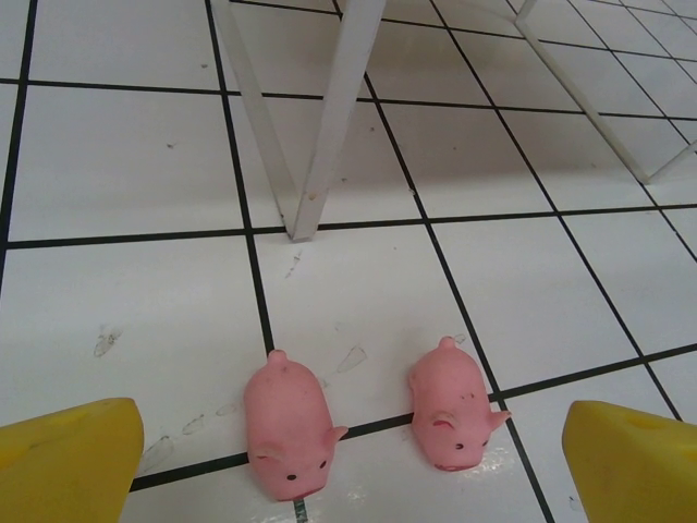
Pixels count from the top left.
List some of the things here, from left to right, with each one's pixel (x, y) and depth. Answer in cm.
- pink pig toy: [292, 437]; 14.2 cm
- white table: [301, 209]; 19.1 cm
- pink pig toy: [453, 424]; 15.8 cm

